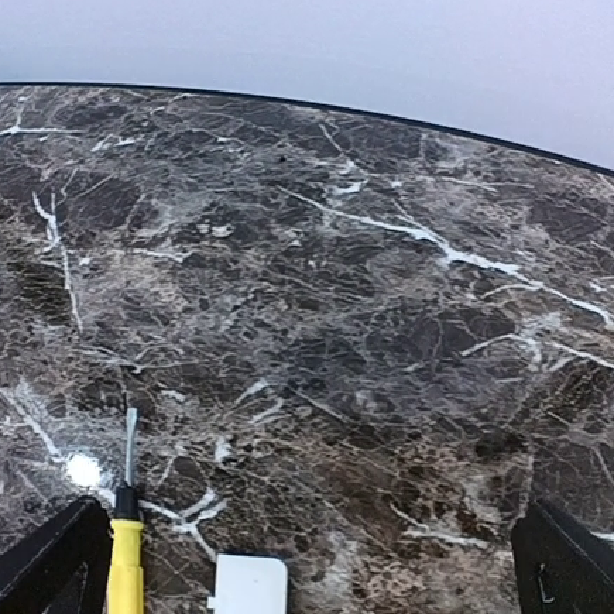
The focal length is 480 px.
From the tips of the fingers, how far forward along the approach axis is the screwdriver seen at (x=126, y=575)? roughly 0.062 m
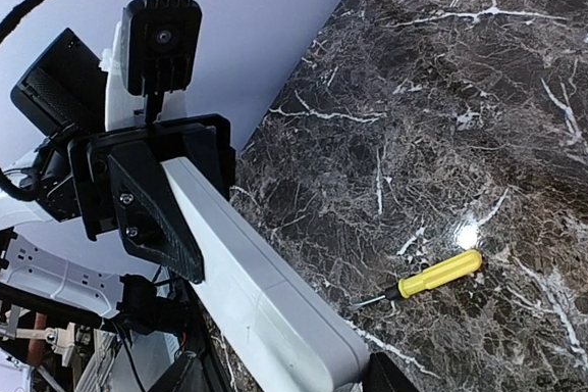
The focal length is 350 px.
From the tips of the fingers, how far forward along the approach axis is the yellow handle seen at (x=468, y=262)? roughly 0.153 m
